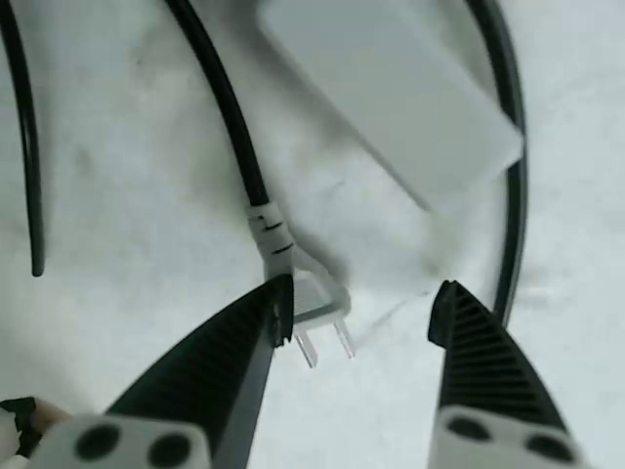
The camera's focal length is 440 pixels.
Identify whichever of the spot at column 341, row 253 and the spot at column 574, row 49 lies farther from the camera.
1: the spot at column 574, row 49 2: the spot at column 341, row 253
=> 2
Any idea how far the spot at column 371, row 184 is from the spot at column 454, row 80?
1: 44 millimeters 2: 24 millimeters
=> 1
Camera distance of the spot at column 43, row 84?
1: 53 millimeters 2: 230 millimeters 3: 111 millimeters 4: 479 millimeters
=> 3
So how far is the spot at column 495, row 433 from the spot at column 17, row 259?
1: 146 millimeters 2: 237 millimeters
=> 1
